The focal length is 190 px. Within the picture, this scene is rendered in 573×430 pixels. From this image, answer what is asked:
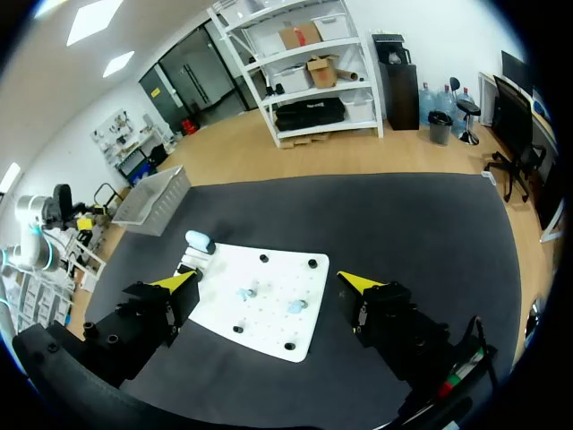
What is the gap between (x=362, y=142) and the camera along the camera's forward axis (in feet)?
5.272

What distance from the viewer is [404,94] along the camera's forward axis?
1.206m

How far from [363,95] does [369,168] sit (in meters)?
0.822

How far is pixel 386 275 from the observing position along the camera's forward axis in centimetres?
21.4

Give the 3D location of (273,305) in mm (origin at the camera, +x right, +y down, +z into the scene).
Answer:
(-1, 136, 245)

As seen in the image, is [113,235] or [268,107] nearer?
[268,107]

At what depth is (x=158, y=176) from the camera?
2.050ft

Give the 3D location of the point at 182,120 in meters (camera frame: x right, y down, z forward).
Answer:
(-2.247, -2.171, 3.884)

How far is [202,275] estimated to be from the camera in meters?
0.319

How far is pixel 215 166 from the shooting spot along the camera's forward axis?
7.685 ft

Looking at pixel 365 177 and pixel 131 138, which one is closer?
pixel 365 177

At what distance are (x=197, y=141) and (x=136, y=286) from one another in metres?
3.990

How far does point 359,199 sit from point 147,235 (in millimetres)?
608

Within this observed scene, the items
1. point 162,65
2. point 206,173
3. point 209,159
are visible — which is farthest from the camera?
point 162,65

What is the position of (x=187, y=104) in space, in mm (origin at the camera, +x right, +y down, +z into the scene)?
(-2014, -2442, 3595)

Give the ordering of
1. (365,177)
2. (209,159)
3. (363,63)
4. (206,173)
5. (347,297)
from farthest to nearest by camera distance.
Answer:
1. (209,159)
2. (206,173)
3. (363,63)
4. (365,177)
5. (347,297)

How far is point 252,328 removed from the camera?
23.1 cm

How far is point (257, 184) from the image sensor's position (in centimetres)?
45.3

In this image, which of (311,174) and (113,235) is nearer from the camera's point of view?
(311,174)

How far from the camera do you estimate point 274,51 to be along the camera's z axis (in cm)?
139.9

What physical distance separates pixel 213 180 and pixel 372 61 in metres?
2.246

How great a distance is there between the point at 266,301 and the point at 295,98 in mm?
2136

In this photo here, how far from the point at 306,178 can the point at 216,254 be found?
0.800ft
